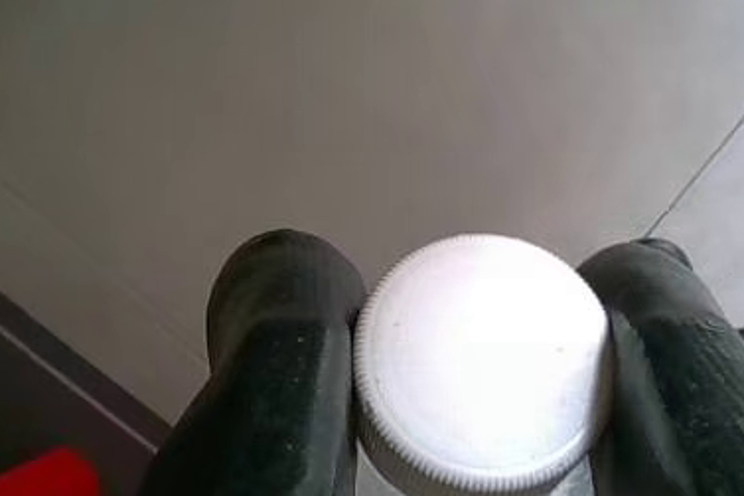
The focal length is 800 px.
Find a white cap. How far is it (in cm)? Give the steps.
Location: (480, 336)
Edges: (356, 365), (608, 365)
Size in pixels = 608 - 356 = 252 px
Physical size ~ 2.5 cm
Depth = focal length * physical size / size in pixels = 800 * 2.5 / 252 = 7.9 cm
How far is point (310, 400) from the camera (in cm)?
6.5
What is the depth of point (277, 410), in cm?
6.3
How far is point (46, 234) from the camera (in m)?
0.749
